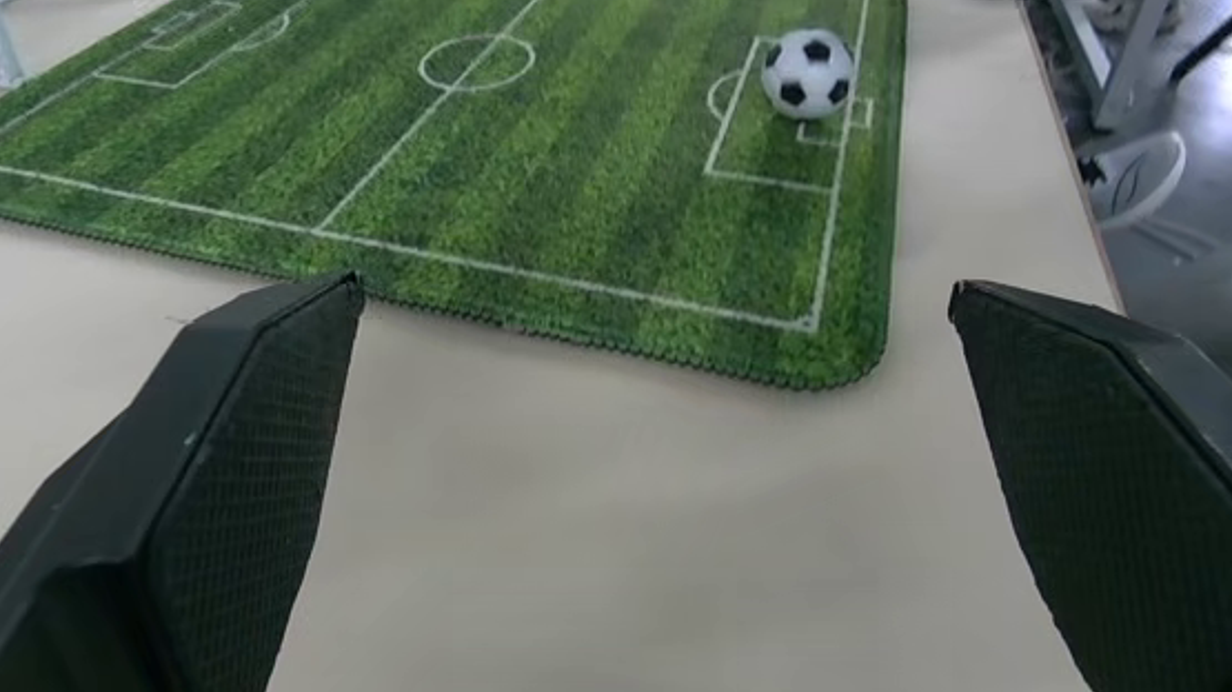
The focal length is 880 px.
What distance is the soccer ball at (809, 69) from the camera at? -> Around 8.3 inches.
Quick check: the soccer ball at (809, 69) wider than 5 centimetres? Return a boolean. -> false
